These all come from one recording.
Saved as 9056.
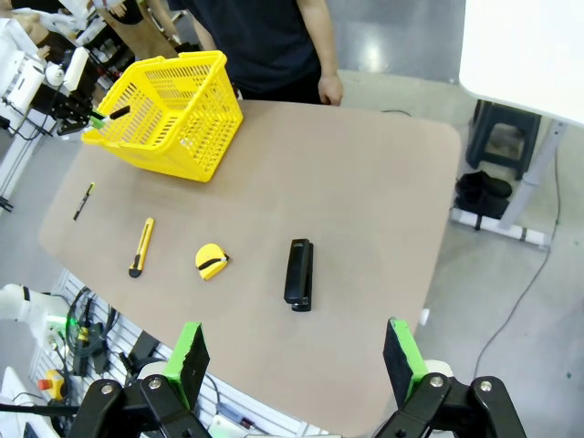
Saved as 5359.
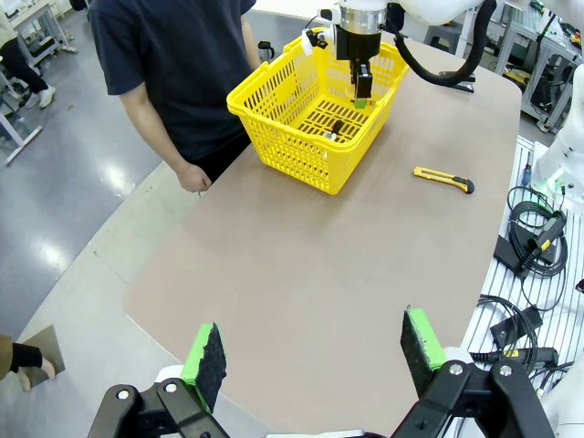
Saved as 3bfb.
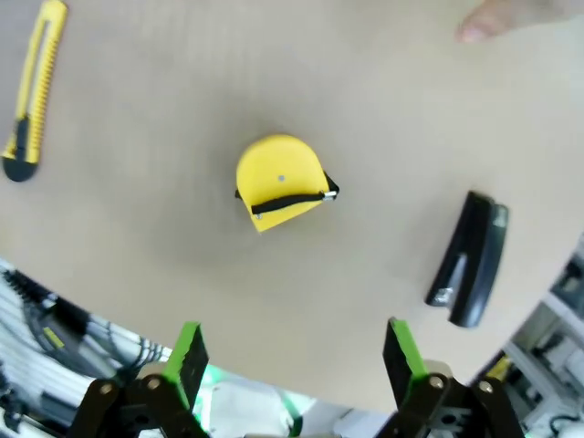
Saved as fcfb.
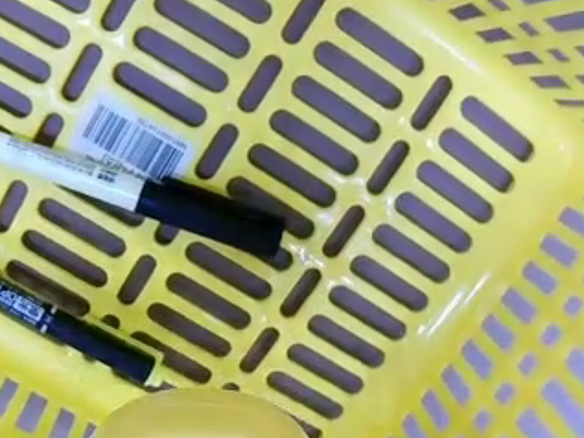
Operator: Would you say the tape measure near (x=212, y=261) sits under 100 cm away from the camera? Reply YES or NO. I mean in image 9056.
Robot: YES
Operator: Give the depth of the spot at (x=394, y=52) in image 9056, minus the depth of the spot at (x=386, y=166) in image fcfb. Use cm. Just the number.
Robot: 169.5
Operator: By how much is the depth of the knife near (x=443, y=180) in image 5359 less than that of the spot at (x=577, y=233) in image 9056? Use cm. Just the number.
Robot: 49.3
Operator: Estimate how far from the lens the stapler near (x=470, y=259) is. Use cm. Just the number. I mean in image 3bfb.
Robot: 25.9
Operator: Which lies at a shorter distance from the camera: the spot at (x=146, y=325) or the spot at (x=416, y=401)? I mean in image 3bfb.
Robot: spot at (x=416, y=401)
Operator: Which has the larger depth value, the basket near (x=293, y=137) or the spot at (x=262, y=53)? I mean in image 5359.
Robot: spot at (x=262, y=53)
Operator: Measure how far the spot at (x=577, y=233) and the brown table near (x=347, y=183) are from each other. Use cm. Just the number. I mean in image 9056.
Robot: 139.1
